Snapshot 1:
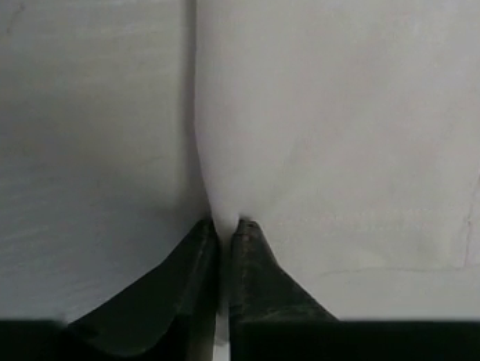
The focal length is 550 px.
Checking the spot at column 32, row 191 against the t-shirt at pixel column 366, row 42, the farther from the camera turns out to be the t-shirt at pixel column 366, row 42.
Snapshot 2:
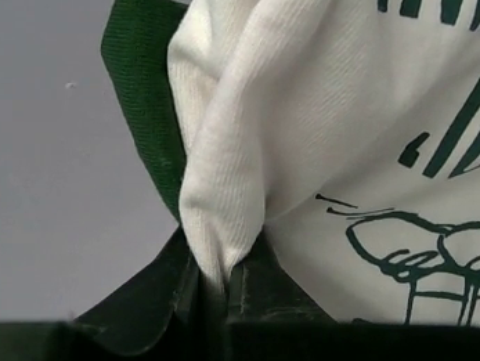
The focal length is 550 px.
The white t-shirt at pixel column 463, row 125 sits 16.4 cm from the camera.
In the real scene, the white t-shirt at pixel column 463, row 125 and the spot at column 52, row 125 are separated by 16.7 cm, point to point.
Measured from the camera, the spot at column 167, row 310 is 8.5 cm away.
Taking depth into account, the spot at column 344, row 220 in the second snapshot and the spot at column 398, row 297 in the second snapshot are 3.4 cm apart.
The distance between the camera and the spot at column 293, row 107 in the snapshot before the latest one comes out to 13.9 cm.
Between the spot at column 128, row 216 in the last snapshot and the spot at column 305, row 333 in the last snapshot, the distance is 25.6 cm.
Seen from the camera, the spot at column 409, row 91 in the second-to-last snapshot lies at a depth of 15.7 cm.
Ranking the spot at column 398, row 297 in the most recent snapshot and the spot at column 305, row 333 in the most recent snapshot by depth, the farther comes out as the spot at column 398, row 297 in the most recent snapshot.
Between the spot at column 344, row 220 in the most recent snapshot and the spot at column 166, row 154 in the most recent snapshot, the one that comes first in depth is the spot at column 166, row 154 in the most recent snapshot.
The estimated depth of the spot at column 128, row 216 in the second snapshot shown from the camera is 28.2 cm.
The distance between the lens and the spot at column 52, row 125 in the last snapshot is 23.7 cm.
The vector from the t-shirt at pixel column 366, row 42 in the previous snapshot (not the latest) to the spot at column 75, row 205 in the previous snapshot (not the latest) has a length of 8.2 cm.
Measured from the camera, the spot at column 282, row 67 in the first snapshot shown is 13.0 cm away.
